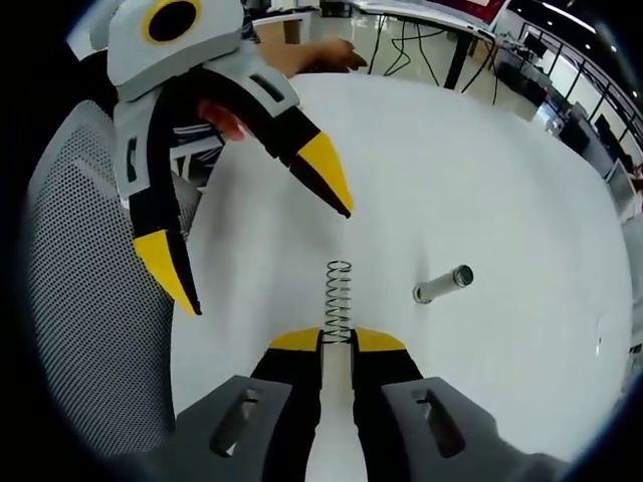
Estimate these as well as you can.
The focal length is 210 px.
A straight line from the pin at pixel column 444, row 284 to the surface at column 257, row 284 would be 12.7 cm long.
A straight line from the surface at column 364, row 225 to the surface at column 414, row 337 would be 9.5 cm long.
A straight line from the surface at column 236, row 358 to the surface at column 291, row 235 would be 10.7 cm long.
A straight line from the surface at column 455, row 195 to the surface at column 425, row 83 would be 27.0 cm long.
